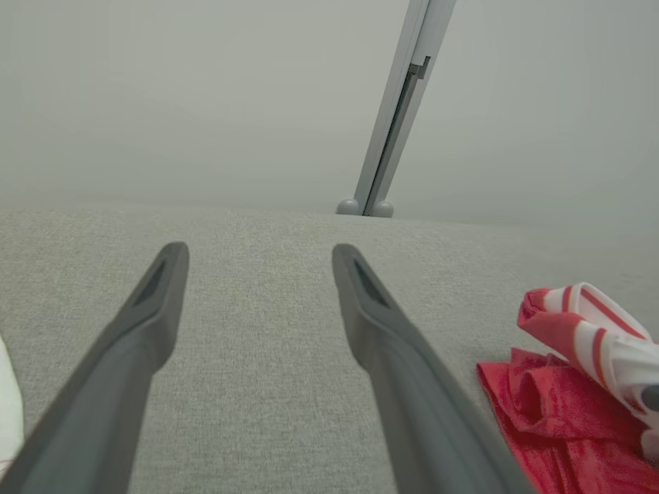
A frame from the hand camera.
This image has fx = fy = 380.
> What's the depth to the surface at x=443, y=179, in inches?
29.7
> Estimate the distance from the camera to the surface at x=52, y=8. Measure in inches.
17.7
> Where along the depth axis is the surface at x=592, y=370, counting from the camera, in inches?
7.9
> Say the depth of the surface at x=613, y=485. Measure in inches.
7.6
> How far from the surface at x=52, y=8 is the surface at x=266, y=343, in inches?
22.0
